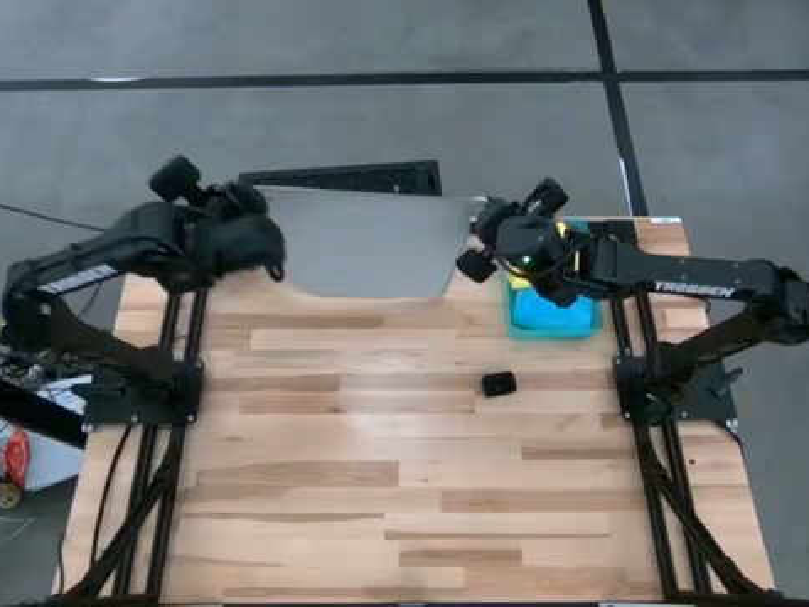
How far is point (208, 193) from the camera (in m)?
0.720
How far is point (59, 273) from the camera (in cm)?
60.4
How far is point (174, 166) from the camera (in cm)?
66.5
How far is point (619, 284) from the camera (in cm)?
66.7
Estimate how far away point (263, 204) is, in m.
0.690
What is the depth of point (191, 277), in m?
0.629
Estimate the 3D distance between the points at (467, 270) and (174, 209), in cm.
41.0
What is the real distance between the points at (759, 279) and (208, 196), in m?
0.699
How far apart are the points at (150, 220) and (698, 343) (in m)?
0.786
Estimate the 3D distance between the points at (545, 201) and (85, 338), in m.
0.679
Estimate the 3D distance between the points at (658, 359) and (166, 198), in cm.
79.0
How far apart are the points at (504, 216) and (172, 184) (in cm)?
43.3
